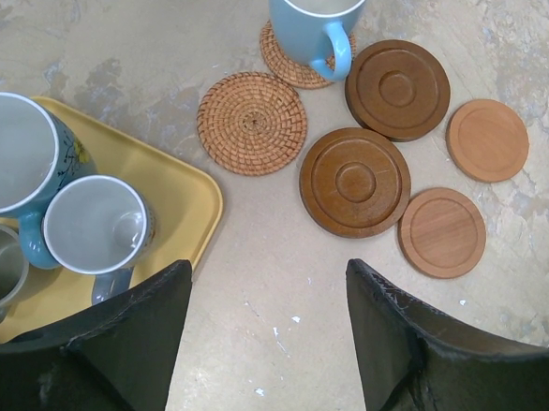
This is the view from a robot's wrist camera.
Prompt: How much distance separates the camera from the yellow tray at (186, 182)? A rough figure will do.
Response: 35 centimetres.

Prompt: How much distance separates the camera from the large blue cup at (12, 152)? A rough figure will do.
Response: 30 centimetres.

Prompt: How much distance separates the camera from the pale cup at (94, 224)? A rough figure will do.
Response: 30 centimetres.

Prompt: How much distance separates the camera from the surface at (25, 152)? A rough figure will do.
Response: 31 centimetres.

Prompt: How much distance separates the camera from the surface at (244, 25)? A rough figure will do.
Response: 38 centimetres.

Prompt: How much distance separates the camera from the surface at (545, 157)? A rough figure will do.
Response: 38 centimetres.

